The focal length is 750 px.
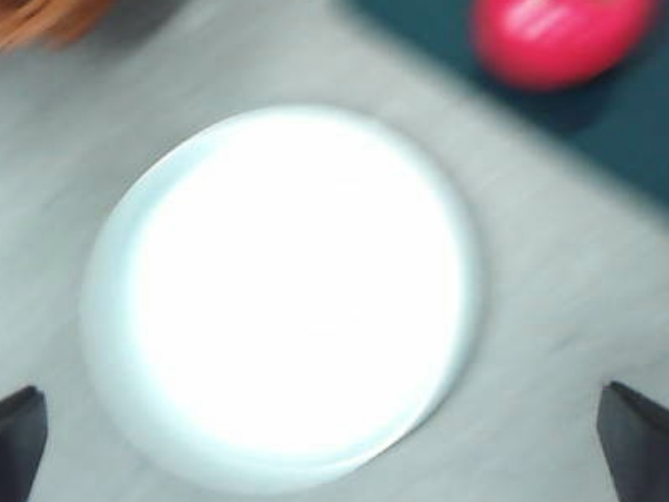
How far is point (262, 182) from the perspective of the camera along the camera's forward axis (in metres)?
0.40

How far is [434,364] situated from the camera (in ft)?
1.17

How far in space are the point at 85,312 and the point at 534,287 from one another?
0.23 metres

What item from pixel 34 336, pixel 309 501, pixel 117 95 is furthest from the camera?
pixel 117 95

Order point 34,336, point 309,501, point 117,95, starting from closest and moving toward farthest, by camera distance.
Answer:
point 309,501 → point 34,336 → point 117,95

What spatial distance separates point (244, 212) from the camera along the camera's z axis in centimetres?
39.5

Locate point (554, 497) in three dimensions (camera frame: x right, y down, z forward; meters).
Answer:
(0.099, 0.111, 0.344)

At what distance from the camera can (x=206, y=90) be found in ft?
1.38

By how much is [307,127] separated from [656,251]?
0.18 m

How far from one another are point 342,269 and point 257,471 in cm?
10.5

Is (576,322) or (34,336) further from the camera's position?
(34,336)

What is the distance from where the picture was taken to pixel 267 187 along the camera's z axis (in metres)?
0.40

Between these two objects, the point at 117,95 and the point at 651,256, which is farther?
the point at 117,95

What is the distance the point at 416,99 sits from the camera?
0.40m

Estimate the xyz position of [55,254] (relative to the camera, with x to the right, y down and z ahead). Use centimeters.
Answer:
(-15.3, 0.2, 41.0)

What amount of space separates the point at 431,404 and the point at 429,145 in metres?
0.13

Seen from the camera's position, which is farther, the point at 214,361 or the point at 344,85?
the point at 344,85

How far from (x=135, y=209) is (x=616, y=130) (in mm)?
249

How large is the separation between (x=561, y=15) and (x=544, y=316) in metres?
0.14

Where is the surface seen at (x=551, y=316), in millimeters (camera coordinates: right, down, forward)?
(104, 31, 363)

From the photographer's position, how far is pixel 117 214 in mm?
392

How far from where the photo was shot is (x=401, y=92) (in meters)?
0.40

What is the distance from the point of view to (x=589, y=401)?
352 millimetres
